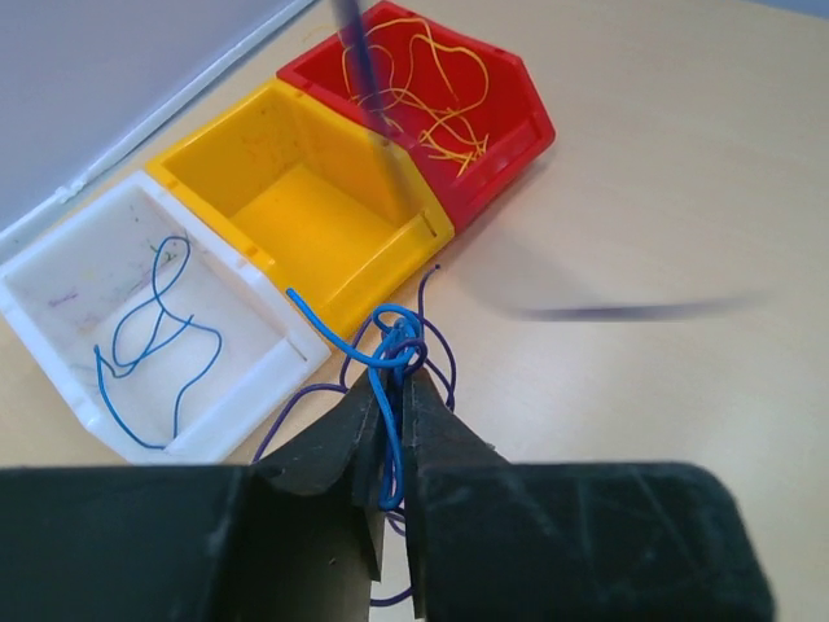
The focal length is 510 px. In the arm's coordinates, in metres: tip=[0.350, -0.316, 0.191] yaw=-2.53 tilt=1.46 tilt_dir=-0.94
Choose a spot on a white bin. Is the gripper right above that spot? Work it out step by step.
White bin: pixel (52, 311)
Where the gripper would land: (442, 504)
Gap right in the image ≈ -0.255 m
Gap up in the image ≈ 0.118 m
Image right, in the arm's axes = (cos(yaw), sin(yaw)) = (cos(-2.53), sin(-2.53)) = (-0.819, -0.574)
Image up, in the arm's axes = (-sin(yaw), cos(yaw)) = (0.574, -0.819)
Move = gap right * image right + gap up * image up = -0.255 * (-0.819, -0.574) + 0.118 * (0.574, -0.819) = (0.277, 0.050) m
New position = tip + move = (0.350, -0.316) + (0.277, 0.050) = (0.627, -0.266) m
Distance to move = sqrt(0.277^2 + 0.050^2) = 0.281 m
Lined up (within 0.02 m)? 0.281 >= 0.02, so no
